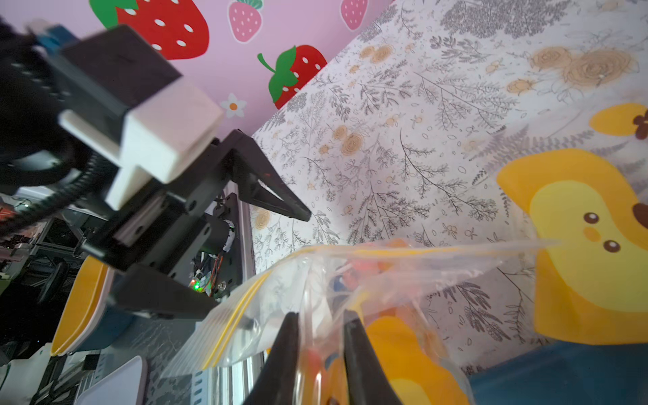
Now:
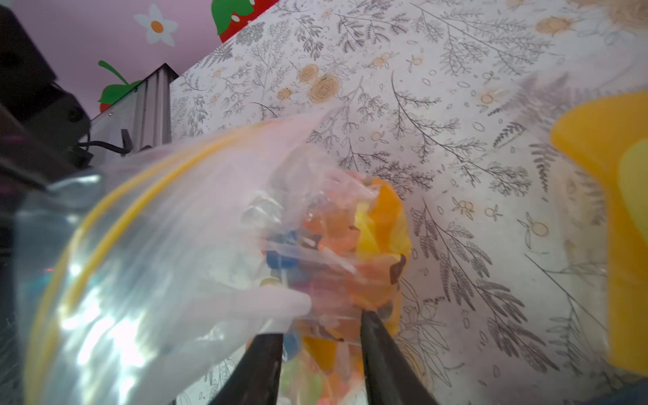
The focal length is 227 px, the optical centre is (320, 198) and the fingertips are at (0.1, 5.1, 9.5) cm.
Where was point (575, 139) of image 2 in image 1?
[511, 182]
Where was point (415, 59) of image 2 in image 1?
[417, 118]
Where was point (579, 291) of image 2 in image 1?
[526, 286]
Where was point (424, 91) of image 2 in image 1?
[423, 143]
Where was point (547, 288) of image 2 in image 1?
[505, 285]
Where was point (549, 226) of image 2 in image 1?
[508, 242]
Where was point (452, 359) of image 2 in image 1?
[441, 334]
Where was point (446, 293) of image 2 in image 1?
[437, 291]
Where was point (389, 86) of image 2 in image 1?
[398, 140]
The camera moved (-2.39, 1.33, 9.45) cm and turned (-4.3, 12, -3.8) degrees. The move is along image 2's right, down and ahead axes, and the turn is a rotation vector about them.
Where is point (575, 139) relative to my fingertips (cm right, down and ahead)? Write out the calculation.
Same point in image 1: (511, 182)
Lens distortion: small
Corrected for the turn = (511, 182) rotated by (4.3, -12, 3.8) degrees = (443, 178)
Parallax in x = 443 - 575 = -132 px
Pixels from centre = 443 - 320 = 123 px
Depth = (focal length * move right - pixels from centre * move ahead) / parallax = (227 * (-2.39) - 123 * 9.45) / (-132) = (-542.53 - 1162.35) / (-132) = -1704.88 / (-132) = 12.9 cm
Right of the camera ~ 14.6 cm
Down from the camera ~ -3.1 cm
Offset = (right, down, depth) - fingertips = (14.6, -3.1, 12.9) - (0.1, 5.1, 9.5) = (14.5, -8.2, 3.4) cm
Between the fingers? no
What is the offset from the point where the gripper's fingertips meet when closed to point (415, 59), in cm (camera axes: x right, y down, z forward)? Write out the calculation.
Same point in image 1: (417, 118)
Lens distortion: small
Corrected for the turn = (417, 118) rotated by (4.3, -12, 3.8) degrees = (372, 109)
Parallax in y = 109 - 59 = 50 px
Pixels from centre = 109 - 198 = -89 px
Depth = (focal length * move down - pixels from centre * move ahead) / parallax = (227 * 1.33 - (-89) * 9.45) / 50 = (301.91 - (-841.05)) / 50 = 1142.96 / 50 = 22.9 cm
Right of the camera ~ 9.7 cm
Down from the camera ~ -13.1 cm
Offset = (right, down, depth) - fingertips = (9.7, -13.1, 22.9) - (0.1, 5.1, 9.5) = (9.6, -18.2, 13.4) cm
Between the fingers? no
